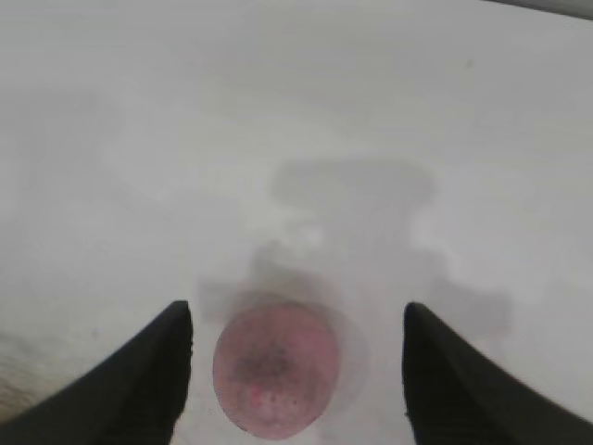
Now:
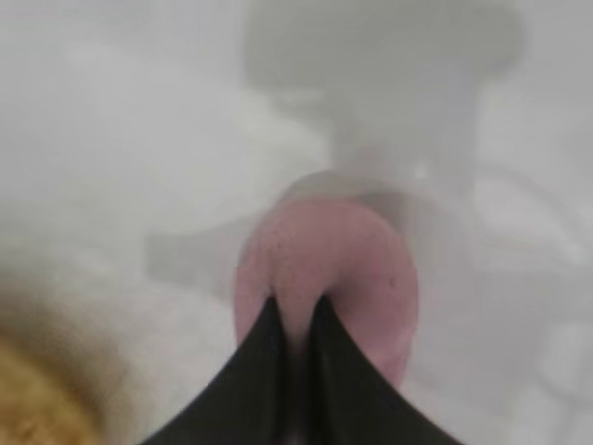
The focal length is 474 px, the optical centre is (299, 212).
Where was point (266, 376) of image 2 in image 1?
on the gripper
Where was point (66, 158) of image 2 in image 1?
out of view
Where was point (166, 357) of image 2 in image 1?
out of view
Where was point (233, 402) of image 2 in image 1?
on the gripper
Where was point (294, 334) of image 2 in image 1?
on the gripper
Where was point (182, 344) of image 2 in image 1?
out of view
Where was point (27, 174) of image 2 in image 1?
out of view
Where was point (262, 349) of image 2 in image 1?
on the gripper
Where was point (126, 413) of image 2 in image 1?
out of view
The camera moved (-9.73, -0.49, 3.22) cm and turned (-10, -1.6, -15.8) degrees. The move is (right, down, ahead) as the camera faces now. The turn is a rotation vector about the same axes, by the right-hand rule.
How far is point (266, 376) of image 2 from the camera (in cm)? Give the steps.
Match in image 1: it moves with the camera, so can't triangulate
Estimated depth ≈ 8.4 cm
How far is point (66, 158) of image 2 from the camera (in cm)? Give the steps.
Match in image 1: out of view, so can't triangulate
Estimated depth ≈ 24.2 cm
